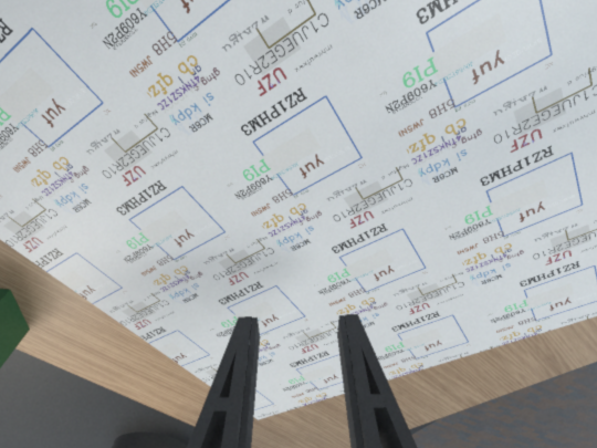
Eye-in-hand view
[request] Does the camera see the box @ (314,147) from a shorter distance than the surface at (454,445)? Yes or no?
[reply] Yes
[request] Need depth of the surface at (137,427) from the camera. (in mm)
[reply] 391
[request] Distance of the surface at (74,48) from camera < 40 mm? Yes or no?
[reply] No
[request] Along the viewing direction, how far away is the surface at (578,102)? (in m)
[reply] 0.110
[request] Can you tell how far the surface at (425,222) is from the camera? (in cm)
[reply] 13.8
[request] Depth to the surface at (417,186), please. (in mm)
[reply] 129
